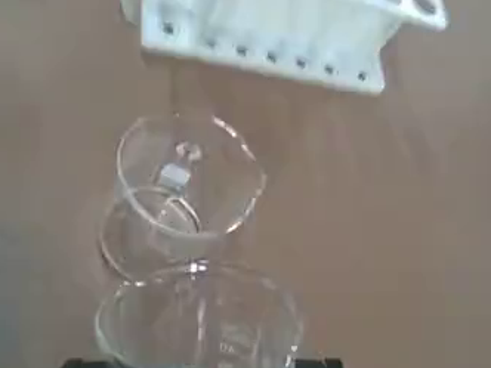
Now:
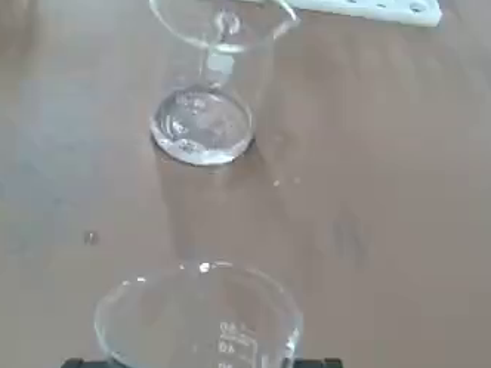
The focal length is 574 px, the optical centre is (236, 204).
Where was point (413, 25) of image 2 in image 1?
[358, 93]
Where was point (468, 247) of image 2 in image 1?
[388, 359]
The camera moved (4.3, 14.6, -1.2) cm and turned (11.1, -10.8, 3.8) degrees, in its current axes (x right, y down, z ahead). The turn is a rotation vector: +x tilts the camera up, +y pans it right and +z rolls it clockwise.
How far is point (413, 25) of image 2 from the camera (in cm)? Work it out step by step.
Match in image 1: (358, 93)
Lens distortion: small
With the camera's turn undone = (358, 93) rotated by (-11.1, 10.8, -3.8) degrees = (469, 191)
Shift in y = 191 - 25 = 166 px
Pixels from centre = 191 - 204 = -13 px
Depth = (focal length × move down - pixels from centre × move ahead) / shift = (574 × 14.6 - (-13) × (-1.2)) / 166 = (8380.4 - 15.6) / 166 = 8364.8 / 166 = 50.4 cm
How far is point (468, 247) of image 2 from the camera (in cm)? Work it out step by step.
Match in image 1: (388, 359)
Lens distortion: small
With the camera's turn undone = (388, 359) rotated by (-11.1, 10.8, -3.8) degrees = (545, 488)
Shift in y = 488 - 247 = 241 px
Pixels from centre = 488 - 204 = 284 px
Depth = (focal length × move down - pixels from centre × move ahead) / shift = (574 × 14.6 - 284 × (-1.2)) / 241 = (8380.4 - (-340.8)) / 241 = 8721.2 / 241 = 36.2 cm
